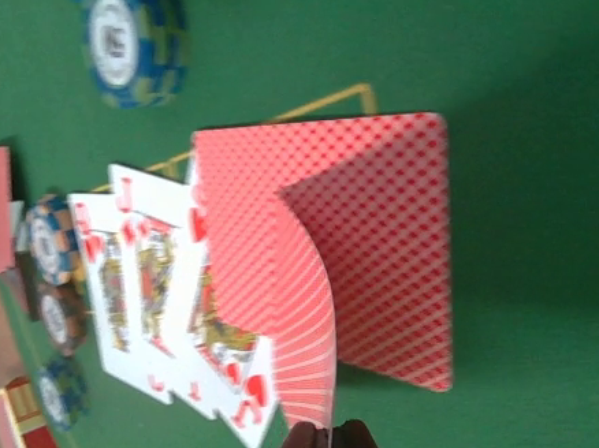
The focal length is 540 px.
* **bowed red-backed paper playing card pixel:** (279,264)
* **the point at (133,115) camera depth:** 196 mm
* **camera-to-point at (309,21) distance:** 128 mm
